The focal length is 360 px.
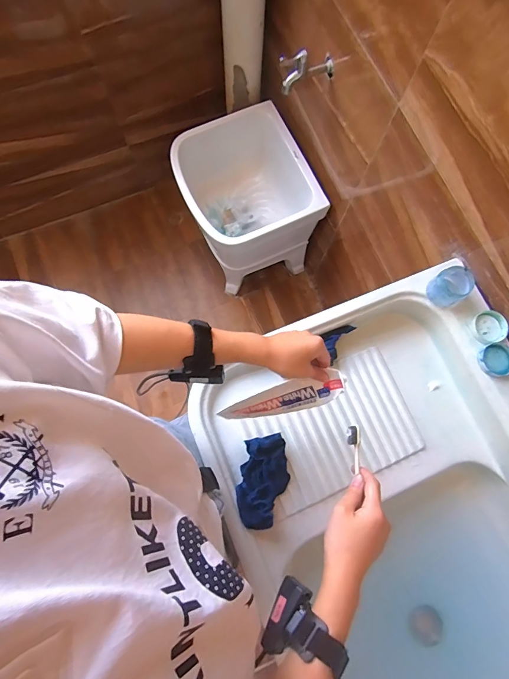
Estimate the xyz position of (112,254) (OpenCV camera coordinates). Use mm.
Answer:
(-594, -355, 1519)

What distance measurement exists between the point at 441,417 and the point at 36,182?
1.469 metres

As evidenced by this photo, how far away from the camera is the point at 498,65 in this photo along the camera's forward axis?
0.488 meters

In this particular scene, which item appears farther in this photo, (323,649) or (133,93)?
(133,93)

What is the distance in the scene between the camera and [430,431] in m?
0.675

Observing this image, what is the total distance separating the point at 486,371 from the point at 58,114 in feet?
4.425

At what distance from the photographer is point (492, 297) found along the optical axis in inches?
25.17

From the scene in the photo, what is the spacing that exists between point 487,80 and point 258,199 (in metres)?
0.870

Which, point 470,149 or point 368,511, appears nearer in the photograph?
point 368,511

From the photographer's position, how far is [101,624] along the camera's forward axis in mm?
171

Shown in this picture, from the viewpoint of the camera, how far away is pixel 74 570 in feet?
0.601

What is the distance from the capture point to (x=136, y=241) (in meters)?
1.548

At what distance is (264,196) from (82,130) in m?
0.642

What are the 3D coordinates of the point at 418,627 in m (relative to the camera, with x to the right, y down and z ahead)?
(0.327, 0.573, 0.723)

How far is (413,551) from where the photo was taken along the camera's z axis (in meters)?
0.838

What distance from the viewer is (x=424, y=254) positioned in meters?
0.765

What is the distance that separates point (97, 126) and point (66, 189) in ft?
0.952

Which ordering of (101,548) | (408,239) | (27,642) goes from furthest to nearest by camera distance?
(408,239)
(101,548)
(27,642)

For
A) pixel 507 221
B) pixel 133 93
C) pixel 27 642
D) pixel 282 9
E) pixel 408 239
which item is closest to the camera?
pixel 27 642

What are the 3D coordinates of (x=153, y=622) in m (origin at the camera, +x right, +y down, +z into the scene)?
(-0.053, 0.149, 0.191)

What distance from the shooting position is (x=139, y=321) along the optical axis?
38.6 centimetres

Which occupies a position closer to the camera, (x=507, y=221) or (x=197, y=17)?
(x=507, y=221)

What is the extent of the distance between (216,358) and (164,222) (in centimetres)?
130.3
